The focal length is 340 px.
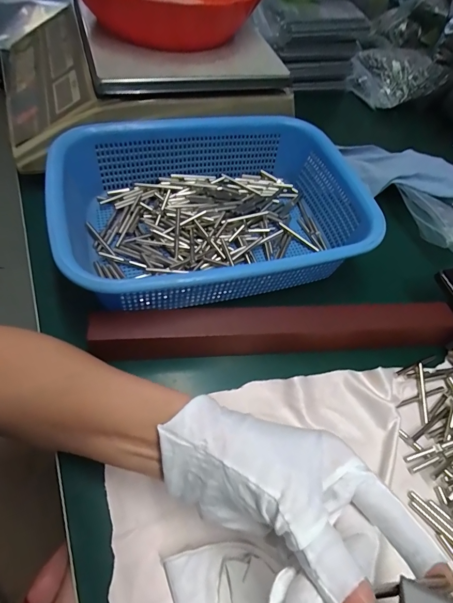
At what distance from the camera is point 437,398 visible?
0.296 metres

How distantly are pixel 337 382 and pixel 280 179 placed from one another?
25.6cm

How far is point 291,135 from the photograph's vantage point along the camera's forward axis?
0.384m

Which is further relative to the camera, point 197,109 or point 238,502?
point 197,109

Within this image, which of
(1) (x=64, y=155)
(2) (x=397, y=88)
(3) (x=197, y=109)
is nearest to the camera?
(1) (x=64, y=155)

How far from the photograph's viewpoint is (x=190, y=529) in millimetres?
222

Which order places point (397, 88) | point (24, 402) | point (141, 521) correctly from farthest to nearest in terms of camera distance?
1. point (397, 88)
2. point (141, 521)
3. point (24, 402)

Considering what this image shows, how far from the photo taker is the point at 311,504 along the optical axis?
15.1cm

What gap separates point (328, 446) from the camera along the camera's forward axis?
18.0cm

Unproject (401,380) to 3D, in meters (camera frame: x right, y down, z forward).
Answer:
(0.156, 0.070, 0.301)

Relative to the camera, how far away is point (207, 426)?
17.7 centimetres

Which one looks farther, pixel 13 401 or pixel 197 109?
pixel 197 109

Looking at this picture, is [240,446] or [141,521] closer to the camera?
[240,446]

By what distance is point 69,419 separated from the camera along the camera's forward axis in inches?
8.00

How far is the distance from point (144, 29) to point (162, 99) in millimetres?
135

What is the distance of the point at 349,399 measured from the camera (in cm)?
28.6

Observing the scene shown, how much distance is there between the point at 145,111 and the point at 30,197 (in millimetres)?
182

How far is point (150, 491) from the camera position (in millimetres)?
231

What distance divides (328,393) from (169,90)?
0.326 meters

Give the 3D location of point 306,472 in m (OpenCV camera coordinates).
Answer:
(0.038, 0.082, 0.161)

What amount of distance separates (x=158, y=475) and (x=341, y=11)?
63.2cm

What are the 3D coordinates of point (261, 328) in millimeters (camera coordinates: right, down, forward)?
(28, 21, 268)

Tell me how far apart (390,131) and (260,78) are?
0.346 m
